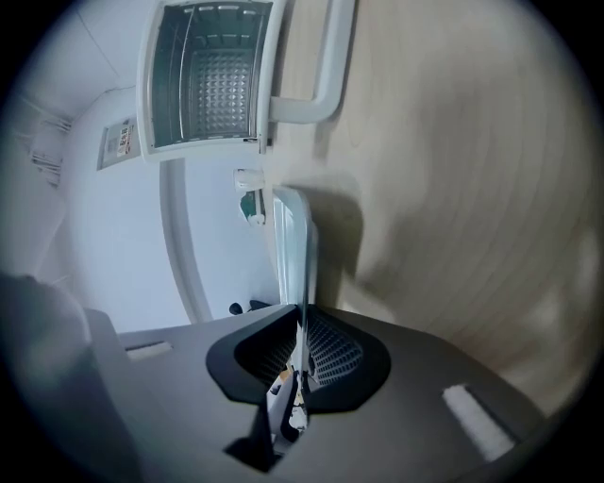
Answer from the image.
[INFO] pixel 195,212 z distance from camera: 98 cm.
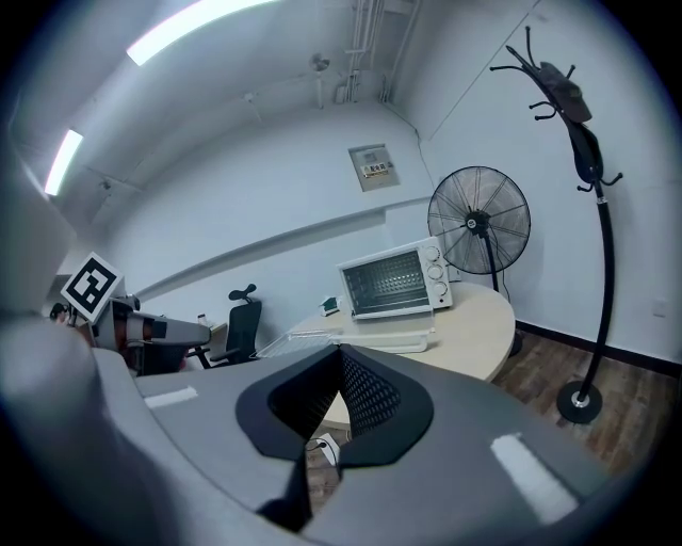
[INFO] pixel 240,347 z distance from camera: 120 cm.
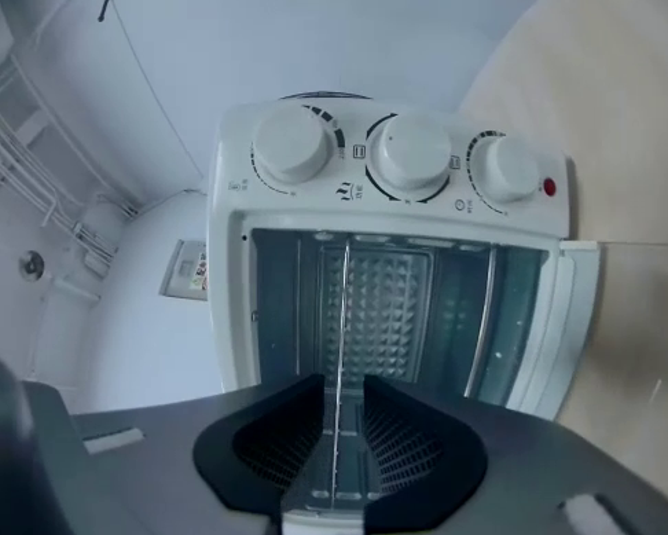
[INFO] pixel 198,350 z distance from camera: 103 cm.
